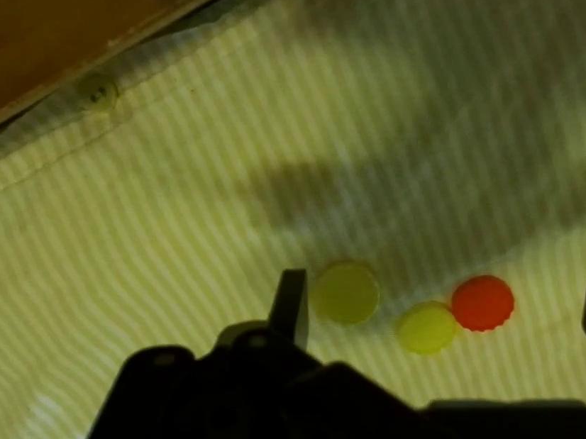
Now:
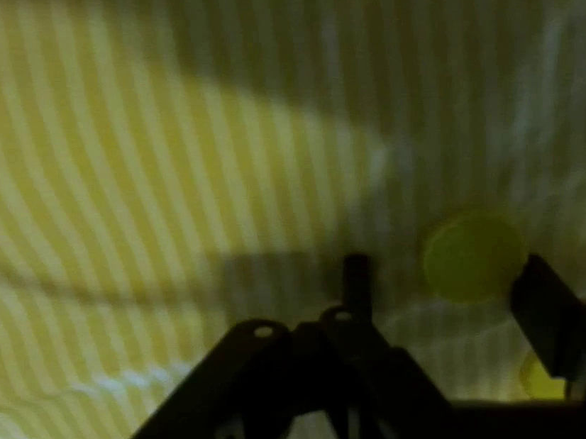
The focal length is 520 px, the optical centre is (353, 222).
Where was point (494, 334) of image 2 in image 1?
[387, 317]
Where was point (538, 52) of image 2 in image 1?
[342, 160]
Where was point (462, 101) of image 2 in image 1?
[311, 195]
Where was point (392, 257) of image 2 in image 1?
[307, 286]
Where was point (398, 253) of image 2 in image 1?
[309, 283]
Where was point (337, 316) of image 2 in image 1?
on the gripper
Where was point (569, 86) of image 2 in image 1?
[367, 172]
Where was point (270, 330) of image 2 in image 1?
on the gripper
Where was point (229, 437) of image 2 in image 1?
on the gripper
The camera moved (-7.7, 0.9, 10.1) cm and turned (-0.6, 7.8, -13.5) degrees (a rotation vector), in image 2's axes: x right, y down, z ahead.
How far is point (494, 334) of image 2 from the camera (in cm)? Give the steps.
Match in image 1: (387, 317)
Lens distortion: small
Without the rotation = (387, 317) rotated by (0.6, -7.8, 13.5) degrees = (294, 309)
Shift in x = 294 - 494 = -200 px
Pixels from centre = 294 - 353 = -59 px
Depth = (focal length × move right - pixels from centre × move ahead) / shift = (520 × (-7.7) - (-59) × 10.1) / (-200) = (-4004 - (-595.9)) / (-200) = -3408.1 / (-200) = 17.0 cm
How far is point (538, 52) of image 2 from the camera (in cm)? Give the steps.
Match in image 1: (342, 160)
Lens distortion: small
Without the rotation = (342, 160) rotated by (0.6, -7.8, 13.5) degrees = (287, 145)
Shift in x = 287 - 538 = -251 px
Pixels from centre = 287 - 353 = -66 px
Depth = (focal length × move right - pixels from centre × move ahead) / shift = (520 × (-7.7) - (-66) × 10.1) / (-251) = (-4004 - (-666.6)) / (-251) = -3337.4 / (-251) = 13.3 cm
